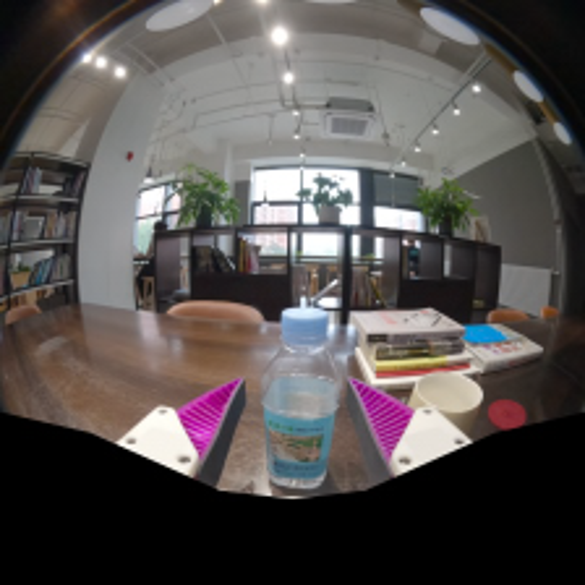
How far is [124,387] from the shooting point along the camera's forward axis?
0.281 m

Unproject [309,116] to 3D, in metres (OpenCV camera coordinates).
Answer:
(0.341, -3.697, 3.739)

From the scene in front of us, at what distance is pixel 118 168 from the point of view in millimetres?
1838

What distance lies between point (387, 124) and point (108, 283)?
5.807m

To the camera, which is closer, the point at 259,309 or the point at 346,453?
the point at 346,453

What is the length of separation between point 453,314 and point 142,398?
6.153 feet

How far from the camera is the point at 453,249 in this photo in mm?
1702

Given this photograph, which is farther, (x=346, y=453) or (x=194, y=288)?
(x=194, y=288)

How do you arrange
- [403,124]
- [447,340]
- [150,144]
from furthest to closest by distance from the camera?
1. [150,144]
2. [403,124]
3. [447,340]

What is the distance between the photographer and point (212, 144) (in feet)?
15.356

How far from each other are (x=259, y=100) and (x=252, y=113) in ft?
1.706

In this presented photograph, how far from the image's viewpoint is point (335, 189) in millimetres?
1625

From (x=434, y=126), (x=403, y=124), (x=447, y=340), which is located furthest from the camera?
(x=403, y=124)

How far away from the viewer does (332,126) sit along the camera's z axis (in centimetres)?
286.5

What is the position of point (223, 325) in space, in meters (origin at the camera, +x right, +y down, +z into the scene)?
(-0.222, 0.106, 0.698)

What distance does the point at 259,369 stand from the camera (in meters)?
0.417

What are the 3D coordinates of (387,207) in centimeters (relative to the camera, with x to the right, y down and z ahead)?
(254.9, -226.9, 550.3)

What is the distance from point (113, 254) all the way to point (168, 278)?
1109 mm

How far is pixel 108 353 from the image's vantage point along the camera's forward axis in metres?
0.387

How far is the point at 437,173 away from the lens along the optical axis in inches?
179.76

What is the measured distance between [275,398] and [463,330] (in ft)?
1.439

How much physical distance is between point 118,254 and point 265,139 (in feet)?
15.251
